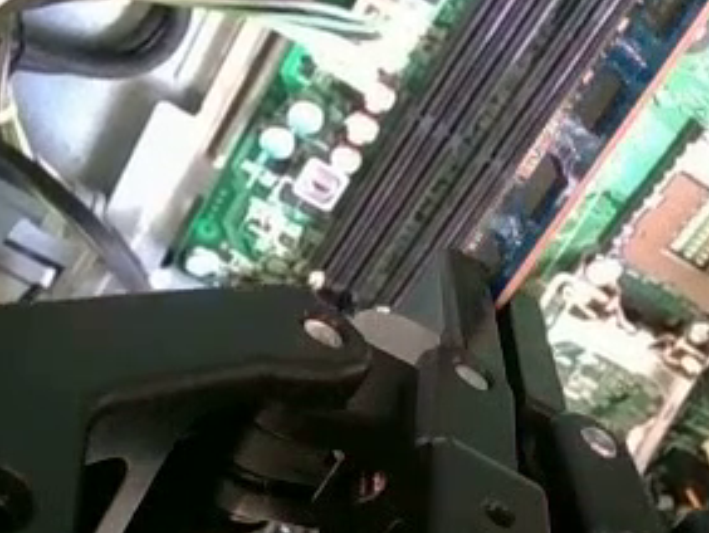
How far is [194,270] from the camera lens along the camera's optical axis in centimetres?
27.5

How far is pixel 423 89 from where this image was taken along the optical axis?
24.4cm

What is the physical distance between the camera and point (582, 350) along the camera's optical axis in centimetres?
28.1

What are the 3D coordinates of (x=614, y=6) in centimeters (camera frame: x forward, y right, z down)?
(23.3, 6.1, -6.0)

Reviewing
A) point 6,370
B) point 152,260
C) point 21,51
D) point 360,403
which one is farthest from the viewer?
point 152,260

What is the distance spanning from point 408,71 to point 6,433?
18.1cm

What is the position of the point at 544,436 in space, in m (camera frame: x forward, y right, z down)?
(0.123, 0.024, 0.021)

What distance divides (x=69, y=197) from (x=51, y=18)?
5.8cm

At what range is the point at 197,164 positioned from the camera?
0.271 metres

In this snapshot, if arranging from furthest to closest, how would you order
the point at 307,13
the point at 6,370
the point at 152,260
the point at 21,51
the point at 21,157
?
the point at 152,260 > the point at 21,51 > the point at 21,157 > the point at 307,13 > the point at 6,370

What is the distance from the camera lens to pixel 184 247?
0.896ft

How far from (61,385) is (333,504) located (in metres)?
0.039

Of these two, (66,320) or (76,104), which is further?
(76,104)

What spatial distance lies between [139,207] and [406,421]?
178 mm

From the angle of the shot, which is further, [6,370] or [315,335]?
[315,335]

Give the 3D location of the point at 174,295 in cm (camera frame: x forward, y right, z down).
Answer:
(10.3, -1.8, 0.3)

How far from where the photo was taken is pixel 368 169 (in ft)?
0.834

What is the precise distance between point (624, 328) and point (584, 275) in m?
0.019

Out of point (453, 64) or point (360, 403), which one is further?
point (453, 64)

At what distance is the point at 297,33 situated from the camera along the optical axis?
0.202 metres

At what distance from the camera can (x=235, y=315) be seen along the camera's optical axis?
0.106m

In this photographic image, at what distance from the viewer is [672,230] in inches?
10.26

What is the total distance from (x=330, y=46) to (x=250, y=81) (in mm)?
54
